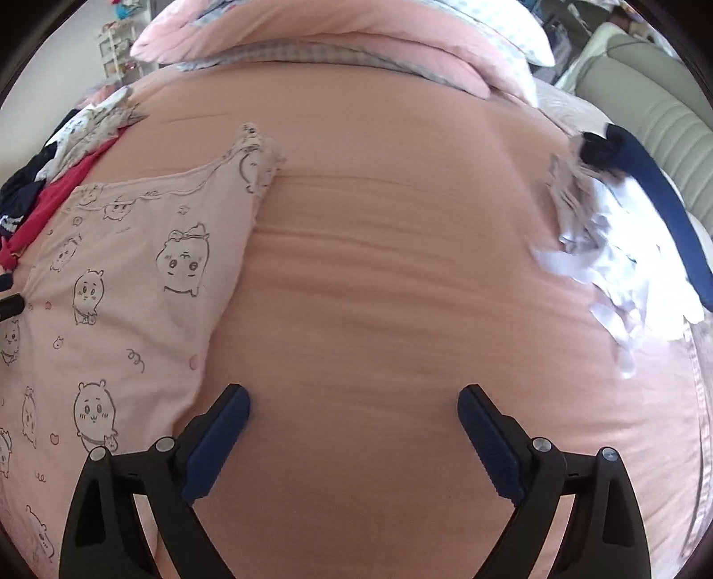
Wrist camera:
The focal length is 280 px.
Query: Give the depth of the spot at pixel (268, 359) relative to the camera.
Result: about 0.114 meters
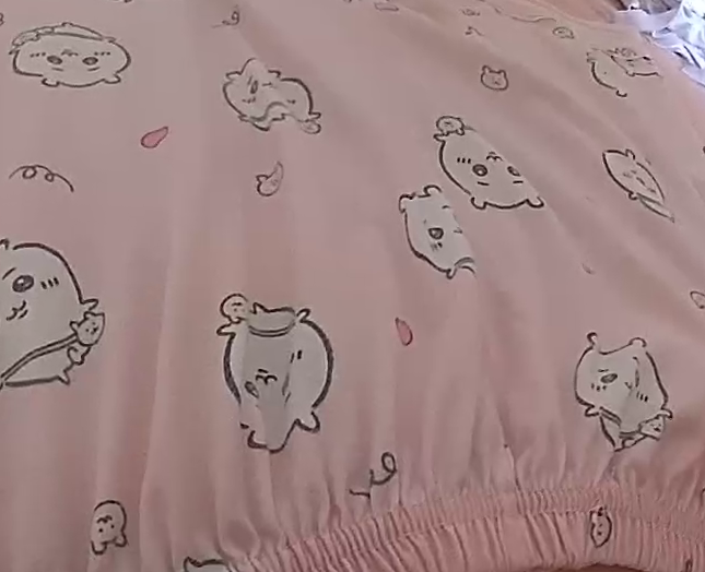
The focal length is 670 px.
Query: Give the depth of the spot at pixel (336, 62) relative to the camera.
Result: about 0.246 meters
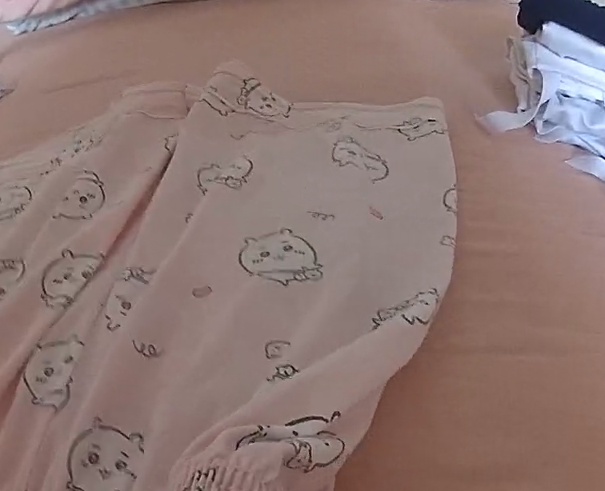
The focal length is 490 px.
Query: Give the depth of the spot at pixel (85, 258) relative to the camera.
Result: about 0.255 meters
